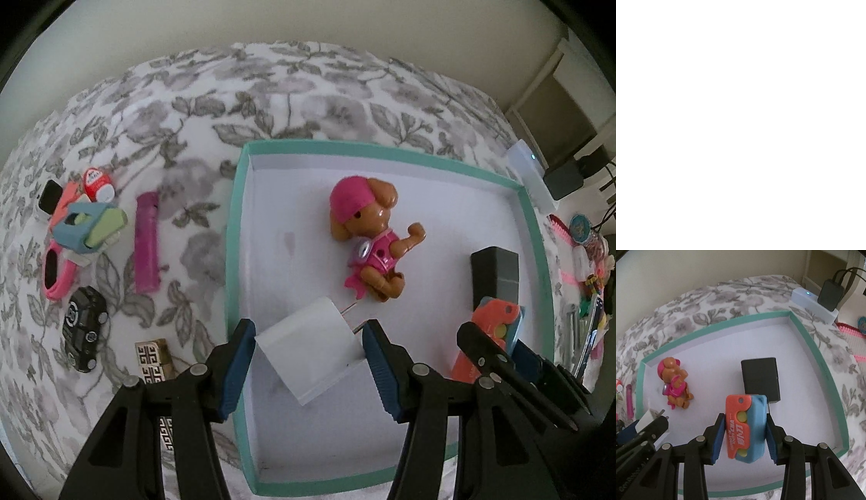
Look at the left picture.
Q: Looking at this photo, what's the depth of the patterned box at (154, 360)?
A: 4.7 in.
Q: How far into the scene is the pink-and-brown toy dog at (370, 238), counting from the camera?
A: 5.5 in.
Q: Can you tell how far the magenta stick at (146, 243) is from the camera?
A: 5.7 in.
Q: What's the depth to the teal-rimmed white box at (236, 215)?
A: 5.3 in.
Q: Checking: how far is the white plug adapter at (312, 350) from my camera right now?
A: 4.1 in.
Q: In terms of distance from the camera, does the spot at pixel (194, 194) exceed the spot at pixel (288, 427)?
A: Yes.
Q: I want to know how far the black block at (497, 273) is from the camera.
A: 5.4 in.
